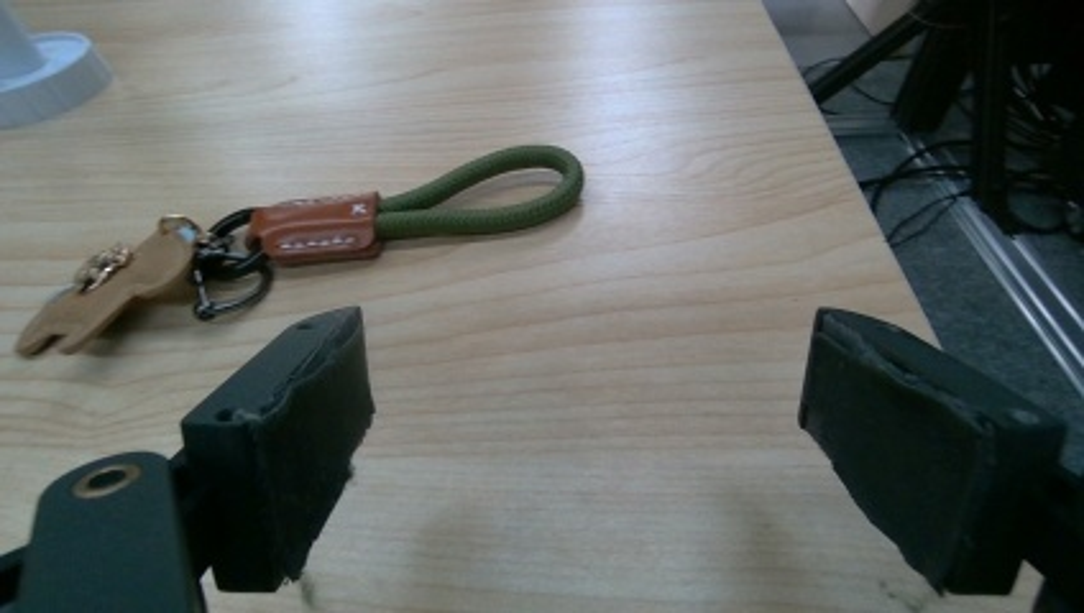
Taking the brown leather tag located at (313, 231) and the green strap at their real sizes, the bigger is the green strap.
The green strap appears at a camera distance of 7 inches.
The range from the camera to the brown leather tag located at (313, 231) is 6 inches.
